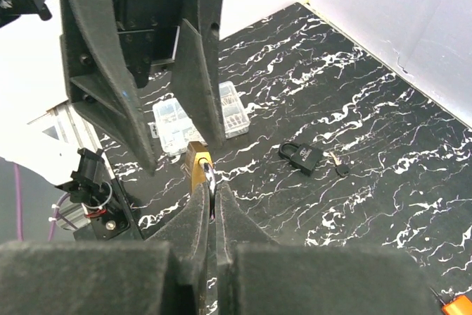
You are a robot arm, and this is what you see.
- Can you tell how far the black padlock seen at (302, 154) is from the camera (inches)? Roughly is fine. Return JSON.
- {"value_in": 25}
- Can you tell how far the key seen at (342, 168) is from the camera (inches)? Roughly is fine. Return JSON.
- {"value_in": 25}
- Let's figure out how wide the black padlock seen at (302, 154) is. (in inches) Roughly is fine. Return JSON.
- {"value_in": 2}
